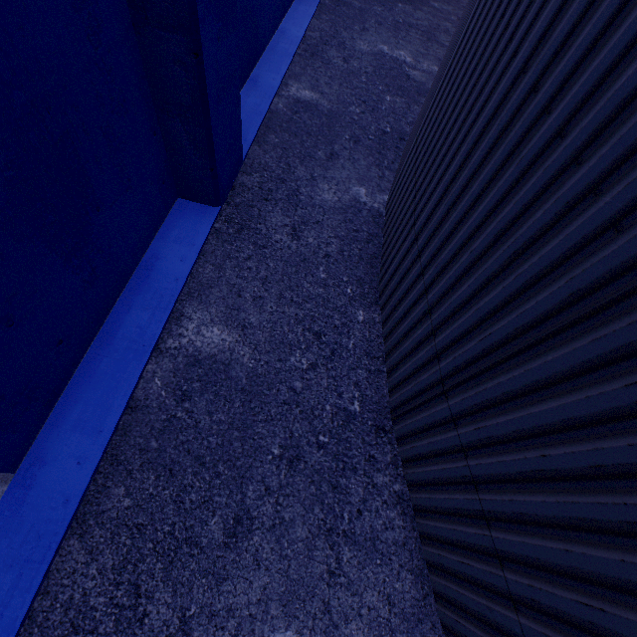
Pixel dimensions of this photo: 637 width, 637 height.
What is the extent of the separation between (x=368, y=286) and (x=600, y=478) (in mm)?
2729

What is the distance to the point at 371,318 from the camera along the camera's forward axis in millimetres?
3500

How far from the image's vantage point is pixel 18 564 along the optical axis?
6.82ft

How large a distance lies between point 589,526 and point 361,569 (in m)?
1.75

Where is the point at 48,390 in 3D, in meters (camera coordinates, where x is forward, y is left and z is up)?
(2.43, 2.06, -0.55)

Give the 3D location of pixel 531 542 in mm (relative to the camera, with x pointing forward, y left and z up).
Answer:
(1526, -1023, -1076)

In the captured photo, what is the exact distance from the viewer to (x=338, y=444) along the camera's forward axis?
2818 mm

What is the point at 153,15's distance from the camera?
2314 millimetres

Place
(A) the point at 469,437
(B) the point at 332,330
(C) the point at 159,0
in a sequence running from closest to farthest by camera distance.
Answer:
(A) the point at 469,437 → (C) the point at 159,0 → (B) the point at 332,330

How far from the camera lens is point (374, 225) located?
165 inches

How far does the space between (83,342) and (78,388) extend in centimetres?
38

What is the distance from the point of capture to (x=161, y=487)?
2.45 meters

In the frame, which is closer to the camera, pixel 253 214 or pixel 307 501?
pixel 307 501

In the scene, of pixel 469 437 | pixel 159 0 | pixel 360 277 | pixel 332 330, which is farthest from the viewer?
pixel 360 277

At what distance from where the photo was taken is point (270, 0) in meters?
5.40

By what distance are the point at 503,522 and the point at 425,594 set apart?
4.08 ft

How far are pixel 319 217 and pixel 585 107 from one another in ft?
9.91

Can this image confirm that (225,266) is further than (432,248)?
Yes

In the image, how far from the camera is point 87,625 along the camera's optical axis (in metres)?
2.04

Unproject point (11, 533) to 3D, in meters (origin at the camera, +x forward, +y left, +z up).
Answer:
(2.14, 2.07, -1.45)

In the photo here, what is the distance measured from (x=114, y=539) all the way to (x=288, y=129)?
524 cm

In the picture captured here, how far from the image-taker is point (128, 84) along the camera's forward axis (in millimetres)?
2498
